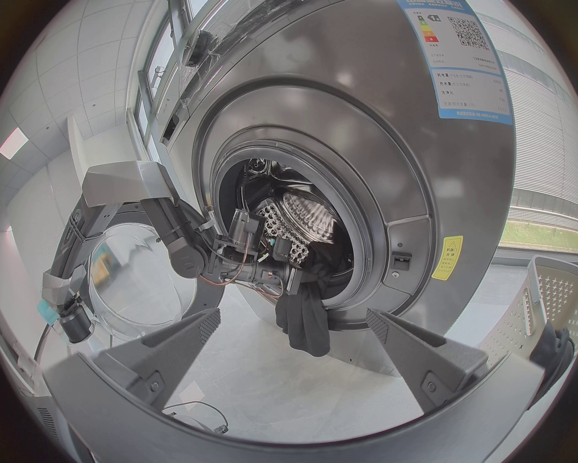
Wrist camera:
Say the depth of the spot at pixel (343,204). 15.4cm or so.
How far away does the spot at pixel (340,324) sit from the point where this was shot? The spot at pixel (340,324) sits about 27.9cm away.
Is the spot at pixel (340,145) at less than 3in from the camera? No.
